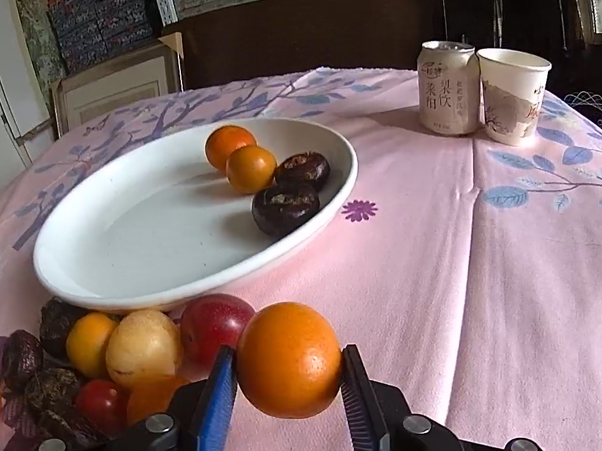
The breadth of the smooth round orange near (x=288, y=350) is about 33 millimetres.
The distance of the paper cup near (x=513, y=76) from the pale yellow potato-like fruit near (x=143, y=347) is about 340 millimetres.
